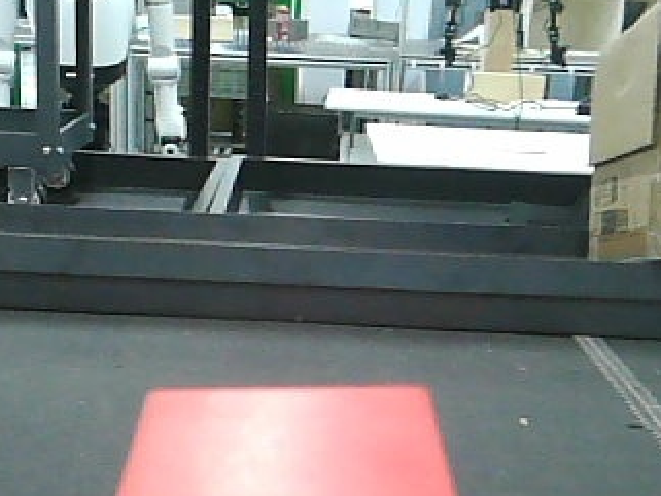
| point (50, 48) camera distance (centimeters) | 162.2 |
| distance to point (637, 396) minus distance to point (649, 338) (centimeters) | -13.9 |
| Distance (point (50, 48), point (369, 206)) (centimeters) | 61.0 |
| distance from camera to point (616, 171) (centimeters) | 112.6 |
